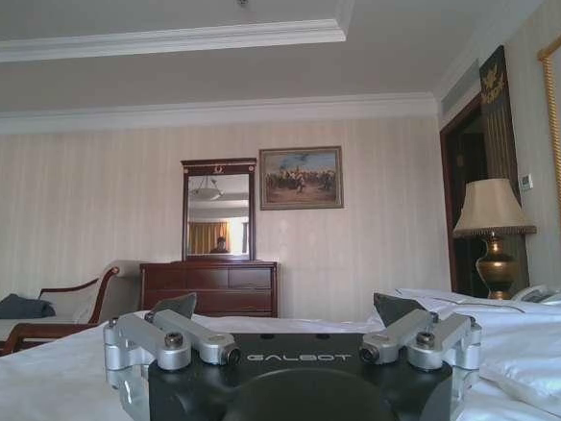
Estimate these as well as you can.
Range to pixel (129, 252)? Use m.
3.505 metres.

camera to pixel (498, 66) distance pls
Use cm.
244.9 centimetres.

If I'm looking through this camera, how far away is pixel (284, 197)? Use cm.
351.3 centimetres.

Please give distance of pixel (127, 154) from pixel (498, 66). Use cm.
317.1 centimetres.

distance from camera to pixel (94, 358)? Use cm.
79.2 centimetres.

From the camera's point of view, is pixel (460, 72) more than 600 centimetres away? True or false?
False.

